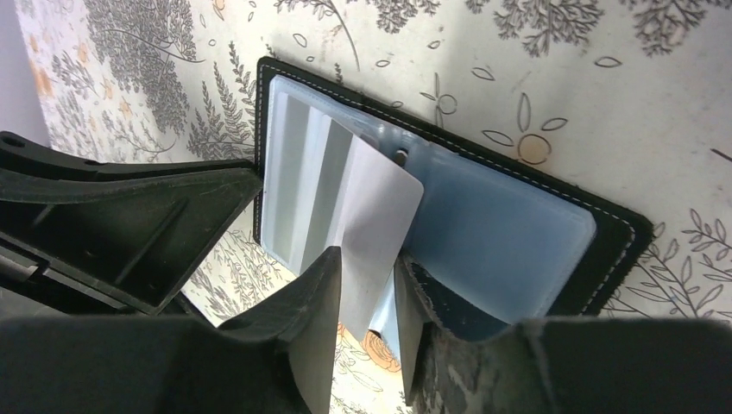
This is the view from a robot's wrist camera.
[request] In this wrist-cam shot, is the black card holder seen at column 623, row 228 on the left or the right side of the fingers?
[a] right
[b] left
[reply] a
